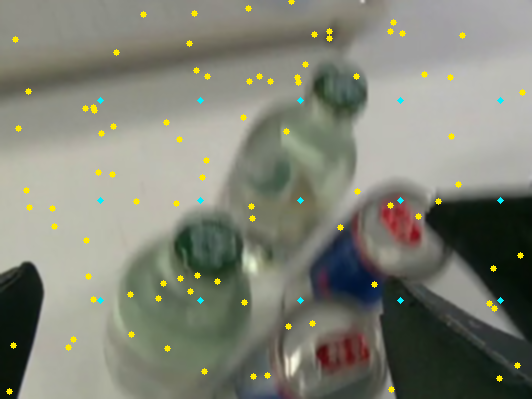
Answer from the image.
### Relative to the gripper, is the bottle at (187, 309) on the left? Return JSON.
{"answer": true}

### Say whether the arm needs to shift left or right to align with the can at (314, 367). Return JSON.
{"answer": "right"}

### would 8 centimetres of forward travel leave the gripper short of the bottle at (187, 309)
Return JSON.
{"answer": false}

